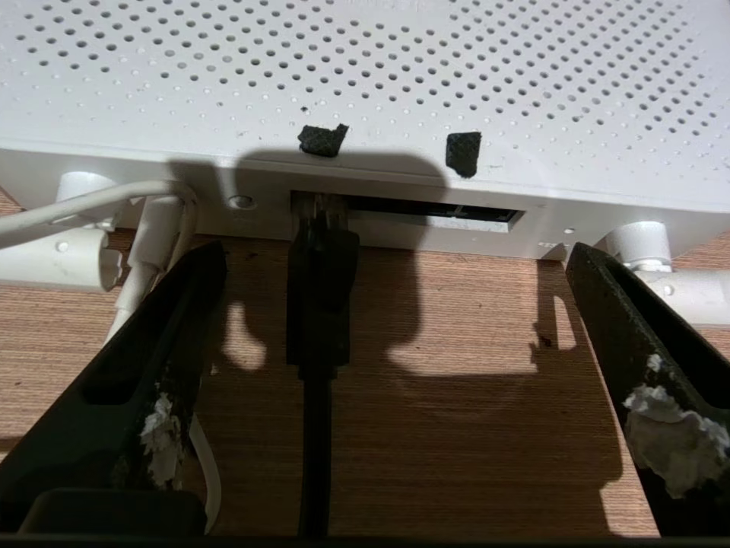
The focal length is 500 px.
From the viewpoint of this photo, point (484, 161) is 4 inches away.
Relative to the camera, point (539, 262) sits at a depth of 6 inches.
The segment joining point (392, 185) and point (58, 425) has a length of 3 inches.
Between point (194, 196) and point (58, 425), the nearer to the camera turns out to be point (58, 425).
As the crow flies, point (539, 262) to point (277, 319) is 3 inches.
The distance between the lens and point (393, 71) is 4 inches.
Point (392, 185) is at a depth of 4 inches.
